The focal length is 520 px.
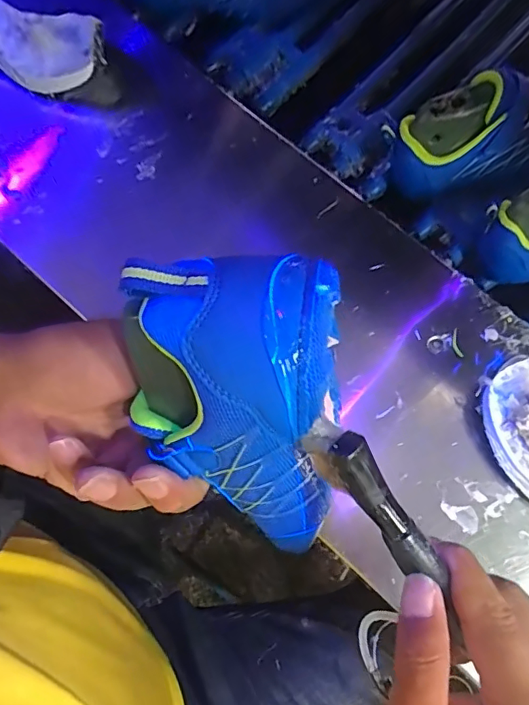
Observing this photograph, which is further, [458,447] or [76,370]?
[458,447]

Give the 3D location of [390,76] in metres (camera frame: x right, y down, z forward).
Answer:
(0.130, -0.272, 0.558)

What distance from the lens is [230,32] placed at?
583 millimetres

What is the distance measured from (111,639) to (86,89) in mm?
481

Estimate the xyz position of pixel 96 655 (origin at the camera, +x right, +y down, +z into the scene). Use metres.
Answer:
(-0.111, 0.203, 0.323)

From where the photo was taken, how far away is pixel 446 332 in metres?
0.420

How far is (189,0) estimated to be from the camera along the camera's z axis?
573 millimetres

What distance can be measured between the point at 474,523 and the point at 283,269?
0.284 meters

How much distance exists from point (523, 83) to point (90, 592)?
1.711ft

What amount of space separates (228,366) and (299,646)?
15.91 inches

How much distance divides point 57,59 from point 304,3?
0.257m

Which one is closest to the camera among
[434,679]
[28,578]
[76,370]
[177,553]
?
[434,679]

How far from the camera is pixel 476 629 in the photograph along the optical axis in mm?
194

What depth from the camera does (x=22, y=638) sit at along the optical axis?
0.298m

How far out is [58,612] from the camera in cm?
33.2

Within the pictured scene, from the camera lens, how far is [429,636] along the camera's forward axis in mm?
188

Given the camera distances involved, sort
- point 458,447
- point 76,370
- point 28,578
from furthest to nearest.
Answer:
point 458,447 → point 28,578 → point 76,370

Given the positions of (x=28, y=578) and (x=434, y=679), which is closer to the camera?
(x=434, y=679)

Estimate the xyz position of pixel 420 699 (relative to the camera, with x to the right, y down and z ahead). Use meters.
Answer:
(0.060, 0.133, 0.177)

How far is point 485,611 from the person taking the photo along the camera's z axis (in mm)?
195

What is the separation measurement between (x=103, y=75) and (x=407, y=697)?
1.803ft

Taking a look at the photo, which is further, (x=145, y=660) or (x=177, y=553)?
(x=177, y=553)

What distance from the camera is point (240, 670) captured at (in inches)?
17.28
